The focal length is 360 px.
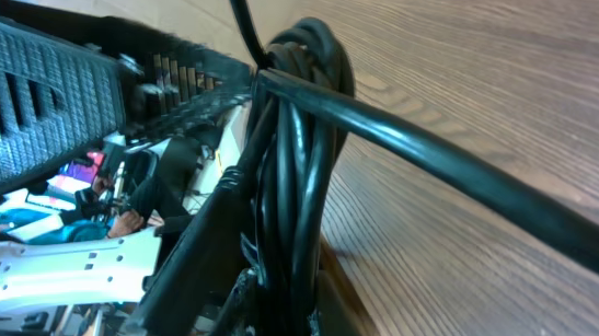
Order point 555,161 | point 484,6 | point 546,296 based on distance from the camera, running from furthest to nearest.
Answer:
point 484,6
point 555,161
point 546,296

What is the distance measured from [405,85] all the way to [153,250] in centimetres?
30.2

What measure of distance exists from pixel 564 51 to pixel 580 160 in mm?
88

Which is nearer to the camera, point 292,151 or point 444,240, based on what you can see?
point 292,151

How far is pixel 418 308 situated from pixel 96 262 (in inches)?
10.74

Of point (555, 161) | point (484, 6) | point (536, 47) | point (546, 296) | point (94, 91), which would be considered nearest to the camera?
point (94, 91)

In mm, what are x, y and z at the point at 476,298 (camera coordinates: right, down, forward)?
(124, 91, 250)

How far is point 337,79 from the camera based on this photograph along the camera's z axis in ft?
0.32

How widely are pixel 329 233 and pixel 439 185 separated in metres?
0.15

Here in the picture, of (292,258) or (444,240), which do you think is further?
(444,240)

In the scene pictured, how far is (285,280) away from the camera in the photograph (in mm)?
86

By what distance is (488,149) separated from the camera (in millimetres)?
282

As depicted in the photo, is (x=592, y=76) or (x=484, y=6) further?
(x=484, y=6)

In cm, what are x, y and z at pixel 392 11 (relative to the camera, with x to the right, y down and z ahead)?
(12.2, -20.6, 46.1)

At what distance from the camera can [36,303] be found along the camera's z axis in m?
0.31

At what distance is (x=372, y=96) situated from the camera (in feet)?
1.42

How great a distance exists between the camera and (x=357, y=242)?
36.8 centimetres

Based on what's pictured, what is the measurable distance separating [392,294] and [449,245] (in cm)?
6.8

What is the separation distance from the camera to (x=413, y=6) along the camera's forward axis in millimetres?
427

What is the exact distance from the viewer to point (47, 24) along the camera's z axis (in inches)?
5.32

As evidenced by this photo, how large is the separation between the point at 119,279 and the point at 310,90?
0.29 m

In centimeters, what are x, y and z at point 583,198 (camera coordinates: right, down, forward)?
(17.5, 1.9, 21.8)

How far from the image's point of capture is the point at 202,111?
16.1cm
